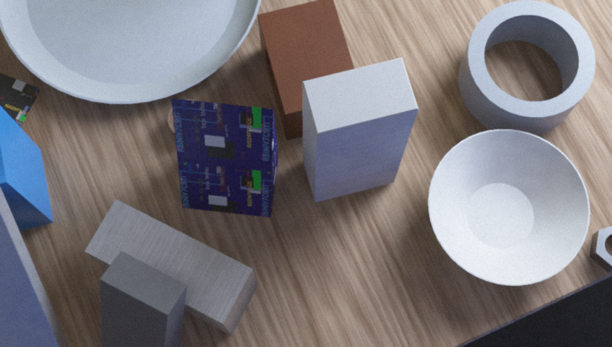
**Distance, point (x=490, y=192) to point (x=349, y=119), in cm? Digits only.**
20.5

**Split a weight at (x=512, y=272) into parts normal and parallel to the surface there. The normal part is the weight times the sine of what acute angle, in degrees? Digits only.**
46

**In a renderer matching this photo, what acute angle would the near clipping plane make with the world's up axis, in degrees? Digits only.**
73

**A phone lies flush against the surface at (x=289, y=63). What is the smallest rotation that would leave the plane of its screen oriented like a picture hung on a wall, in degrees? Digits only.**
90

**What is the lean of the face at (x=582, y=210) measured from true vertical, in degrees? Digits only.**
44

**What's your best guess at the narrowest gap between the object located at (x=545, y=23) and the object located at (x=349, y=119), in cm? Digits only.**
7.9

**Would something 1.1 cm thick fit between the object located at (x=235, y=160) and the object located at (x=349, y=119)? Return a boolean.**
true

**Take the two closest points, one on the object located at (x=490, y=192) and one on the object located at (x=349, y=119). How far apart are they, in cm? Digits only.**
2.7

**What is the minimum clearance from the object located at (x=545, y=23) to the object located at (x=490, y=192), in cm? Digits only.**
0.8

